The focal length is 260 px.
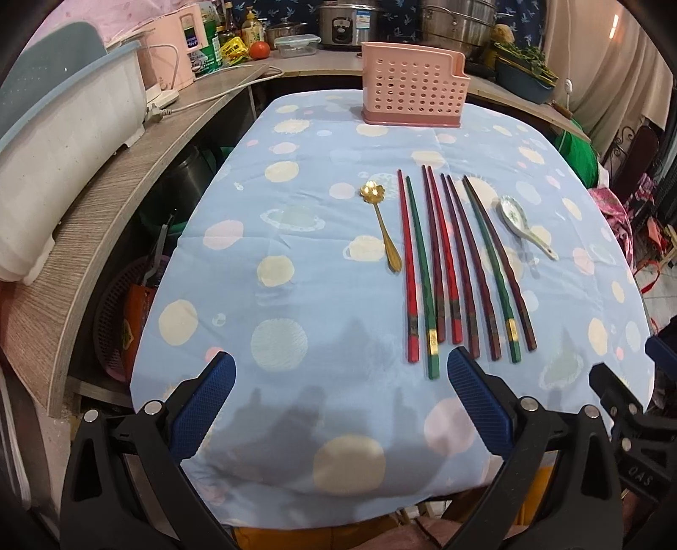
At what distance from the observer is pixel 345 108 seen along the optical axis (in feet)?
1.423

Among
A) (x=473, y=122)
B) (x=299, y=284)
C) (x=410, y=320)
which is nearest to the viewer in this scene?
(x=410, y=320)

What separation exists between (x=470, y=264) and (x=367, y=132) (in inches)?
10.81

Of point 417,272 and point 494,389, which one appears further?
point 417,272

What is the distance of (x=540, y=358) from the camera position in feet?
0.596

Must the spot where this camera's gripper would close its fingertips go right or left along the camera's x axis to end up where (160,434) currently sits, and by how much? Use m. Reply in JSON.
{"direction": "left", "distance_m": 0.051}

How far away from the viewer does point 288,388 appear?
0.184 m

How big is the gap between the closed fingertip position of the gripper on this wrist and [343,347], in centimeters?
7.4

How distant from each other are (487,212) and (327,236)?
0.652 feet

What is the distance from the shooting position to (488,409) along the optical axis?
68 millimetres

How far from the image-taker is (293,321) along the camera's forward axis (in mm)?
213

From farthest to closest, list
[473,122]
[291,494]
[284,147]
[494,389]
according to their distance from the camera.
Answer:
[473,122], [284,147], [291,494], [494,389]

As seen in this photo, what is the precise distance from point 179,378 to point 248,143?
0.361 meters

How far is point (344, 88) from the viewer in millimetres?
566

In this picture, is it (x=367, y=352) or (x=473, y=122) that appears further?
(x=473, y=122)

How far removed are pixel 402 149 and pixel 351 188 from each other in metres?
0.121

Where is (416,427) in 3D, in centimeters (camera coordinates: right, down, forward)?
(5.8, 11.5, 16.5)

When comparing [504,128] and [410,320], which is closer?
[410,320]

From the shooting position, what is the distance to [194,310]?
218 mm

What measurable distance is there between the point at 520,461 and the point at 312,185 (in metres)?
0.316

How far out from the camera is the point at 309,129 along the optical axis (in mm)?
386

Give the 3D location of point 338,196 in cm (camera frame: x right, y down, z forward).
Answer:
(-0.1, -9.0, 29.1)

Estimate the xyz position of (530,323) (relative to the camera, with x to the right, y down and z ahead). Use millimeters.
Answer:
(184, 47, 198)

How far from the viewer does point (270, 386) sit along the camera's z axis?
0.603ft

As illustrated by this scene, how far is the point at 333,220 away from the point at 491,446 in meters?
0.246

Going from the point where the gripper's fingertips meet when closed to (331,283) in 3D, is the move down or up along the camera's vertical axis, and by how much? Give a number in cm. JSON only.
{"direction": "up", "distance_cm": 2.7}

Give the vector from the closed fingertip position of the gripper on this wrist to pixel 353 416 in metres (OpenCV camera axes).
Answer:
(0.010, 0.070, 0.041)
